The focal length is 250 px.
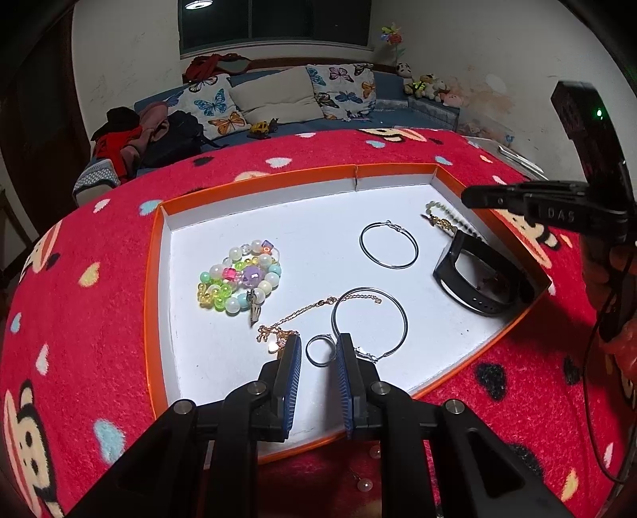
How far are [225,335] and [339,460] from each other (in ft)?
0.310

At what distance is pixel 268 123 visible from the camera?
1.223m

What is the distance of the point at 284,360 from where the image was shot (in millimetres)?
98

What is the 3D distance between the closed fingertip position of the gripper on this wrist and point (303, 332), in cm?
1.4

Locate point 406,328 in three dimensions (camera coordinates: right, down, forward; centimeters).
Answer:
(5.5, 3.2, 14.6)

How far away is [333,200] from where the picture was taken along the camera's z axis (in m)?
0.221

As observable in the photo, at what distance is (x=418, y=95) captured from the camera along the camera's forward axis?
5.228ft

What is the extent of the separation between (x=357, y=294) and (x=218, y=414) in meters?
0.115

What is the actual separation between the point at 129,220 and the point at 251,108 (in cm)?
146.7

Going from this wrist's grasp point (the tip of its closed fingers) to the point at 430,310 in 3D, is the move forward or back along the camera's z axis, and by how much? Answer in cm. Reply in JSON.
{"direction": "forward", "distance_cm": 2.5}

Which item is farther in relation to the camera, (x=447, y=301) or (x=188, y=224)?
(x=188, y=224)

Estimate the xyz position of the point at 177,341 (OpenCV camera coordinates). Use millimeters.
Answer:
(-87, 39, 128)

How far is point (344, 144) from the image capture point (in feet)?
1.055

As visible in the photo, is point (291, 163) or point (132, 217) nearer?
point (132, 217)

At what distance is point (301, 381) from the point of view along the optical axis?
12.3 cm

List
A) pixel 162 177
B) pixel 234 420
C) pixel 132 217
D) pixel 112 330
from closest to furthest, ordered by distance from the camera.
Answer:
pixel 234 420 → pixel 112 330 → pixel 132 217 → pixel 162 177

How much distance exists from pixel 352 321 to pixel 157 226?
15.6cm

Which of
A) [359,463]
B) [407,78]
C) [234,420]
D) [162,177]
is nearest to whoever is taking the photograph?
[234,420]

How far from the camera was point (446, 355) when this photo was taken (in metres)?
0.136

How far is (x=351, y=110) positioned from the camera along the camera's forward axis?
1482 mm

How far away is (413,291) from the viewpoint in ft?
0.540

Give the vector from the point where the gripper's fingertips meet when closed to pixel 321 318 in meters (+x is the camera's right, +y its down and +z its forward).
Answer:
(0.001, -0.010, 0.017)

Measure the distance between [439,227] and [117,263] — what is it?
12.03 inches

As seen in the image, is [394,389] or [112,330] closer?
[394,389]

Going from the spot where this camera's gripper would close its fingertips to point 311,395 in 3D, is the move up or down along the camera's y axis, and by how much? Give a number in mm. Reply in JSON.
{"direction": "down", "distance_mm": 28}

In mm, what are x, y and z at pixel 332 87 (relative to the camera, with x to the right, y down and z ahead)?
(93, -1348, 1353)

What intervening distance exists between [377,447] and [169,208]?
221mm
